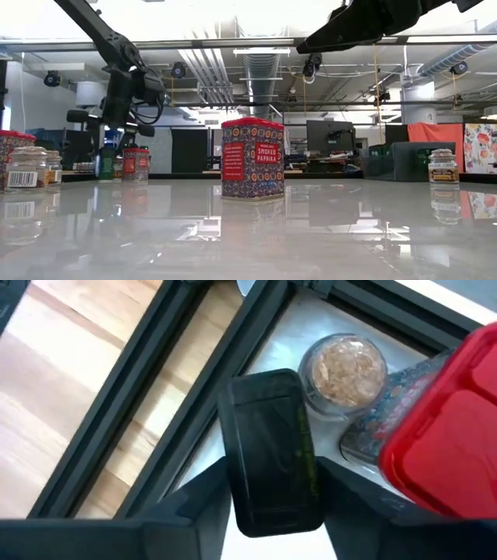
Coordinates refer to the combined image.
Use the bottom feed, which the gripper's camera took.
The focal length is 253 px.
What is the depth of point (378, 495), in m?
0.069
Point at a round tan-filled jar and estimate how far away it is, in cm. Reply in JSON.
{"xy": [343, 372], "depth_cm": 11.0}
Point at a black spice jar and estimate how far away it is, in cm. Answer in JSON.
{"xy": [271, 436], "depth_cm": 9.0}
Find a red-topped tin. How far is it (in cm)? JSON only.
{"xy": [447, 439], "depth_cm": 8.2}
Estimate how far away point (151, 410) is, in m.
0.186
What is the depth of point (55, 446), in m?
0.197
